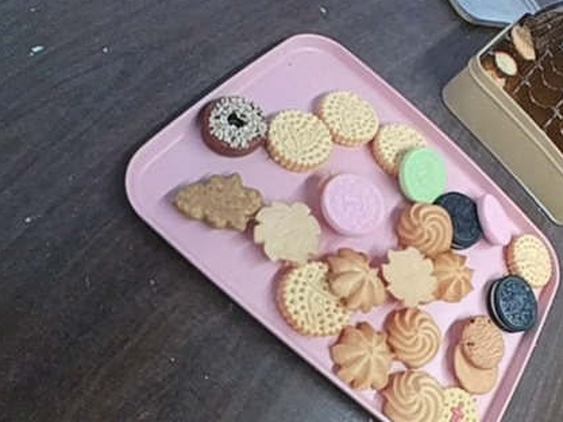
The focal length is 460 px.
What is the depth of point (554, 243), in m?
0.396
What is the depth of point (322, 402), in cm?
27.5
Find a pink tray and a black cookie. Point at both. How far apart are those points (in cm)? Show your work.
Pink tray: pixel (308, 65), depth ≈ 34.3 cm
Black cookie: pixel (461, 206), depth ≈ 34.4 cm
Offset across the image ≈ 16.8 cm
Depth offset = 34.4 - 34.3 = 0.1 cm
Straight-line distance = √(offset across the image² + depth offset²) = √(16.8² + 0.1²) = 16.8 cm
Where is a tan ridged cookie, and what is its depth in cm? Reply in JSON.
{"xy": [299, 138], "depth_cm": 30.7}
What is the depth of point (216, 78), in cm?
31.3
